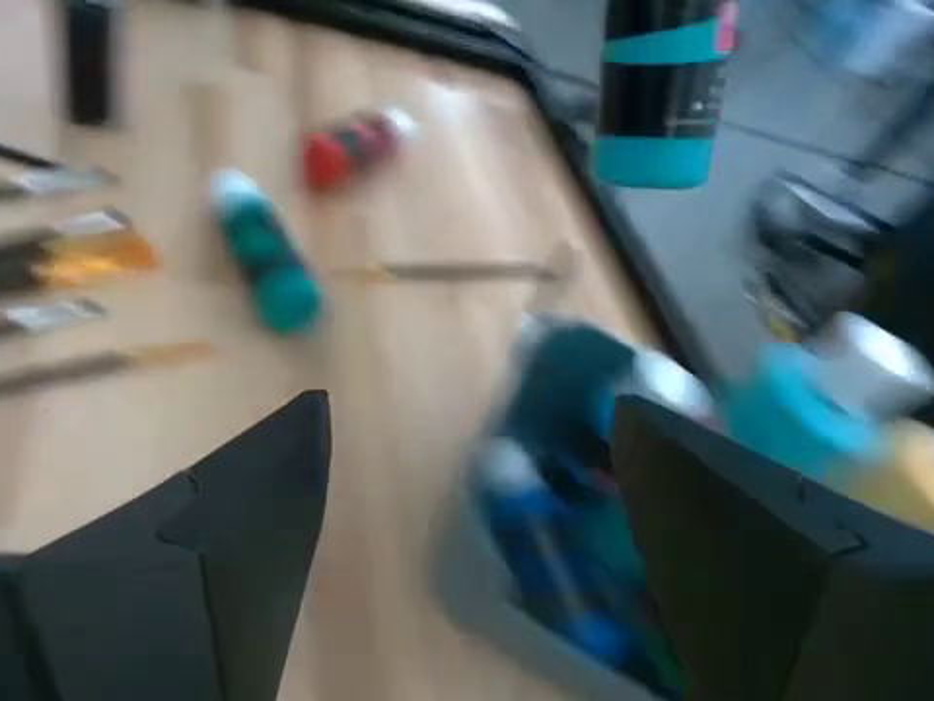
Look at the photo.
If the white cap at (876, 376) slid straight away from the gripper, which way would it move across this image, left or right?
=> Right
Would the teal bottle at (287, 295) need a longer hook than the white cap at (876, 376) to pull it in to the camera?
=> Yes
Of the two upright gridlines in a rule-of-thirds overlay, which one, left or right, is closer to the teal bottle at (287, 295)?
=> Left
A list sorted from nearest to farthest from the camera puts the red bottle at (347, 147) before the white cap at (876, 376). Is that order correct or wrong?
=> Wrong
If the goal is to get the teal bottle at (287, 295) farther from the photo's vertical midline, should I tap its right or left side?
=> Right
